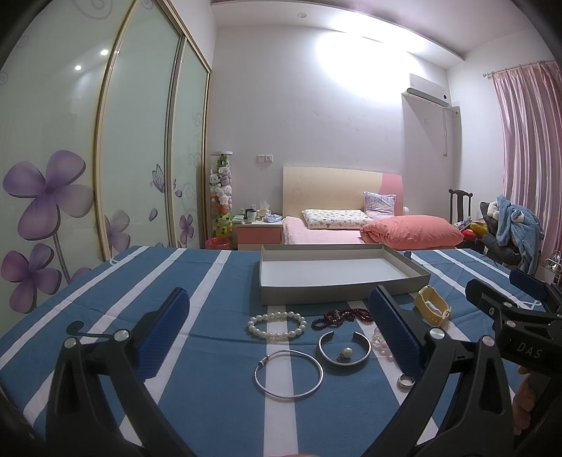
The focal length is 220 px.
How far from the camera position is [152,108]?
108.2 cm

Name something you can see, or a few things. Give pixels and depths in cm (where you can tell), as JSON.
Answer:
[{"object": "pearl bracelet", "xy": [277, 325]}, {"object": "silver cuff", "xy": [344, 355], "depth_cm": 20.8}, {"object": "thin silver bangle", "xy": [288, 374]}, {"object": "empty grey tray", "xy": [337, 294], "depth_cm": 32.4}, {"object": "bed", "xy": [328, 236], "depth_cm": 174.4}]

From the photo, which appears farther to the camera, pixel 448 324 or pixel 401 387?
pixel 448 324

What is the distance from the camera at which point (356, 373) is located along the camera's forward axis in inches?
7.33

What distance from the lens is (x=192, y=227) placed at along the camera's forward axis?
1.971 metres

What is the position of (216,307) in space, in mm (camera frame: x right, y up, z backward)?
(-99, -121, -310)

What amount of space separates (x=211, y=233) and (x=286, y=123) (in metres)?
1.479

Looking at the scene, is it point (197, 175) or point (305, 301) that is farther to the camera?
point (197, 175)

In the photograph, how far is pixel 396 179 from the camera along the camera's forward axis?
2.293 m

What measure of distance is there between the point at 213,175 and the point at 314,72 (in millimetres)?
1695

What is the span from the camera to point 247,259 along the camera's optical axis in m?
0.505

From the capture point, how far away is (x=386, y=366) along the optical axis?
0.188 metres

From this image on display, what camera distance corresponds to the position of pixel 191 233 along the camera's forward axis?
6.331ft

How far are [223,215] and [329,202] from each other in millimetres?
1144

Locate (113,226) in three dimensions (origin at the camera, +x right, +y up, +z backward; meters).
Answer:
(-0.835, 0.014, -0.844)

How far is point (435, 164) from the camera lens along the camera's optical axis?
2.324 meters

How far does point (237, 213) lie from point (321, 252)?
1967 mm

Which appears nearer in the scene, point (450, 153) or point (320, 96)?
point (320, 96)
